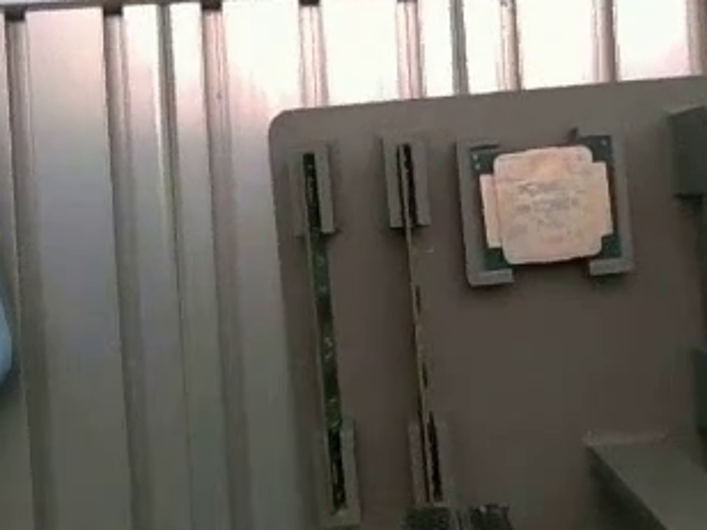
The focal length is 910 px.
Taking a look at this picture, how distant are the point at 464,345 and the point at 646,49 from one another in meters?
0.14

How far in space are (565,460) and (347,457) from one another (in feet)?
0.29

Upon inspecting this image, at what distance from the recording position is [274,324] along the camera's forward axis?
0.37 meters

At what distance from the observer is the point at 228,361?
14.70 inches

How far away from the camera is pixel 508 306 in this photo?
1.182 feet

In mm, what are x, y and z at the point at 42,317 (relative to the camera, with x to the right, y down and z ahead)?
(-125, 21, 372)

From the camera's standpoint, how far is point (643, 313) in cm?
36.0

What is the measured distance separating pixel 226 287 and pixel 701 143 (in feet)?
0.64

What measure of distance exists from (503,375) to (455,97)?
0.369 ft

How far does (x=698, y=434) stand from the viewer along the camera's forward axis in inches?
14.29

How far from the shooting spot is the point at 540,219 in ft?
1.13

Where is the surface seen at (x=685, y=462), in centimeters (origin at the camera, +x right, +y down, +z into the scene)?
(12.1, 7.2, 33.0)

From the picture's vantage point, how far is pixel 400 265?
36.1 cm

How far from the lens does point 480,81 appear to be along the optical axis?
36.2 centimetres

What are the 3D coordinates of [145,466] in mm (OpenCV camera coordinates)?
(-84, 81, 376)

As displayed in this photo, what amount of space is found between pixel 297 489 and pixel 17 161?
0.17m

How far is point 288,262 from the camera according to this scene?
0.36 metres

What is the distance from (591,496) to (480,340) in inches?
3.05
